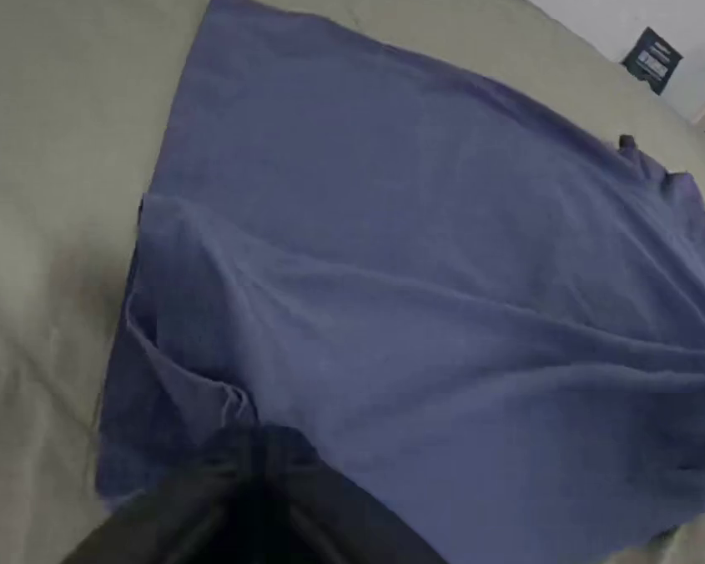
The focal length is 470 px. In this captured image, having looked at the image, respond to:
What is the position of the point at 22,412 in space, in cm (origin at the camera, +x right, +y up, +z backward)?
(-10.6, -4.7, -12.7)

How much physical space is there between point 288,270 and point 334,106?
13.1cm

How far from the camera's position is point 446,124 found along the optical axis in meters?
0.325

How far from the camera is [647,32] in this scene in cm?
96.3

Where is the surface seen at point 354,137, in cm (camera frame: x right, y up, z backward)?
(0.2, 8.5, -27.2)

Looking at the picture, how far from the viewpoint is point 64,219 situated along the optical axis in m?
0.165

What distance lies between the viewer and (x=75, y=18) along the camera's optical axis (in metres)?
0.228

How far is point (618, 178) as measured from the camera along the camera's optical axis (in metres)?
0.418

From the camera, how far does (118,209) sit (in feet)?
0.588

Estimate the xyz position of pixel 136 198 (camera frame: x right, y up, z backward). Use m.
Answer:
(-0.092, 0.035, -0.186)

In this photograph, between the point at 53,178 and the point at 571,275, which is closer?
the point at 53,178

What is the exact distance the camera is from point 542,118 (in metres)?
0.398

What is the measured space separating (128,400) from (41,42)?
21.2 centimetres

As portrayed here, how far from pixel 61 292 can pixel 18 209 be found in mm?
43

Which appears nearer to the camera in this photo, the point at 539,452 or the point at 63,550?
the point at 63,550

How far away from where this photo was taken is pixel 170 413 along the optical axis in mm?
149

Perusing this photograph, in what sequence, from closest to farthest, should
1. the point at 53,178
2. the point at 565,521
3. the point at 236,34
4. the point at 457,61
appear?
the point at 53,178 < the point at 565,521 < the point at 236,34 < the point at 457,61

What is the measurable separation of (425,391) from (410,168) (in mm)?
137

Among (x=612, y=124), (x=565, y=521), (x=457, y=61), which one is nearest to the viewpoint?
(x=565, y=521)

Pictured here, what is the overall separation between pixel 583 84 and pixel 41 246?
731mm

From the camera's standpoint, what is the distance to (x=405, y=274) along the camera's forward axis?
232 mm

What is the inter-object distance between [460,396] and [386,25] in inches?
14.00

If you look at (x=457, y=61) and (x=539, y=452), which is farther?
(x=457, y=61)
